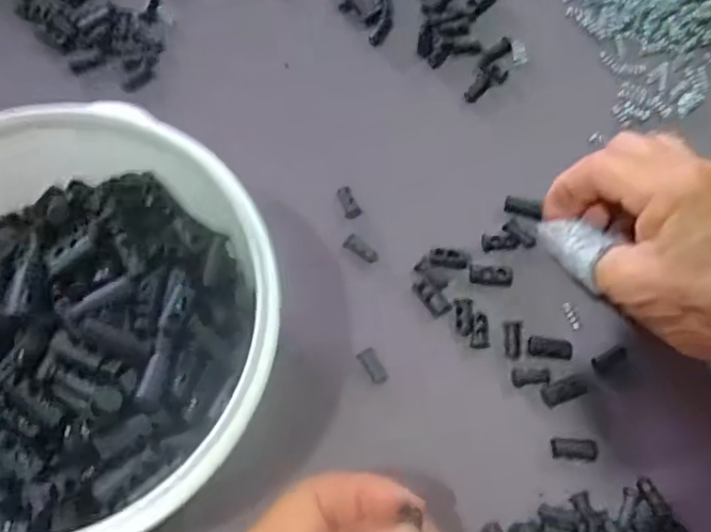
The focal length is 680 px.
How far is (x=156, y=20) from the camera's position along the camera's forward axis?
0.365 m

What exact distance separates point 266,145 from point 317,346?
106mm

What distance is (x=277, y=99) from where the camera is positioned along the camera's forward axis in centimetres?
35.3

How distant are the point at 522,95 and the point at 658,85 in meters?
0.073

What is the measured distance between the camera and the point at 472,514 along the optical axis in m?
0.287

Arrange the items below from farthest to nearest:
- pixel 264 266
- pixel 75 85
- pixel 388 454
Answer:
1. pixel 75 85
2. pixel 388 454
3. pixel 264 266

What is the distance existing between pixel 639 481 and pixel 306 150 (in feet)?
0.709

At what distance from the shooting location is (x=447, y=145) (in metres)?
0.343

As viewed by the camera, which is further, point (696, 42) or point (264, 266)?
point (696, 42)

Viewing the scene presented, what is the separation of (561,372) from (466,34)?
18.8 cm

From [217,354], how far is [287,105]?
0.152 metres

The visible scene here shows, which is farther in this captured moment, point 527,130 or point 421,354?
point 527,130

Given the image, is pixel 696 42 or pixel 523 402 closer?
pixel 523 402

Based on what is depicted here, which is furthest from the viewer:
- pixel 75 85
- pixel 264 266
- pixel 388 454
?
pixel 75 85

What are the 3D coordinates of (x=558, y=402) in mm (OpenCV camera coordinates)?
(90, 60, 299)

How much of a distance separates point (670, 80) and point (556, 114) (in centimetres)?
6.6

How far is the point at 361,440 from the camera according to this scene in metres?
0.300

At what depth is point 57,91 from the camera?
1.144ft

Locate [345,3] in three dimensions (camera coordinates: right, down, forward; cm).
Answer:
(-0.5, -14.4, 37.1)

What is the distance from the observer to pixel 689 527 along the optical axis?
0.924 ft

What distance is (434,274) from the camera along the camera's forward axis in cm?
31.8

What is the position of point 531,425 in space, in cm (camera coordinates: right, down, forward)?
(7.8, 7.1, 30.0)

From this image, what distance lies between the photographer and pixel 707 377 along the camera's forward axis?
306mm
